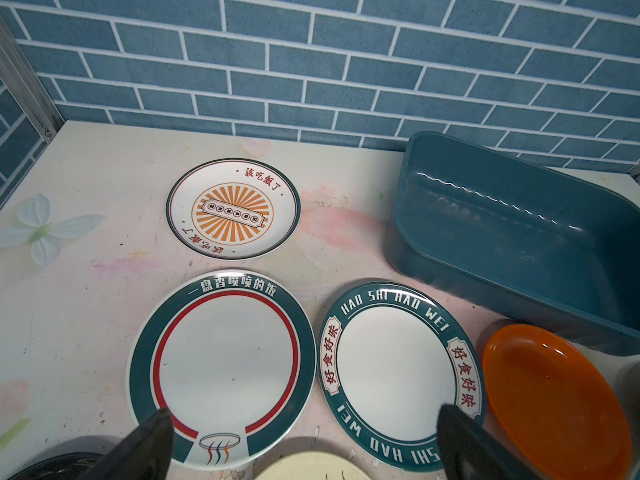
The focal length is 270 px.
Question: Please determine how far apart the surface at (185, 64) and the steam-logo plate near (221, 365) are. Tell me briefly.
Answer: Approximately 42 cm.

Question: What's the spatial distance between the surface at (33, 355) and the surface at (283, 298)? Tell me briefly.
Answer: Estimated: 25 cm.

Question: Could you estimate how far the steam-logo plate near (221, 365) is from the camera? Answer in a sentence.
Answer: That's 27 cm.

Question: Depth to the surface at (326, 371), please. Tell me briefly.
Answer: About 27 cm from the camera.

Question: I want the one farther from the camera, the surface at (185, 64) or the surface at (33, 355). Tell me briefly.
Answer: the surface at (185, 64)

Question: What's the depth to the surface at (489, 419)? Tell me briefly.
Answer: Roughly 29 cm from the viewpoint.

Question: Find the distance between the surface at (194, 299) and the surface at (65, 357). Tell me briefly.
Answer: About 13 cm apart.

Question: dist the surface at (326, 371) to the surface at (489, 419)? Tell me briefly.
Answer: Approximately 18 cm.

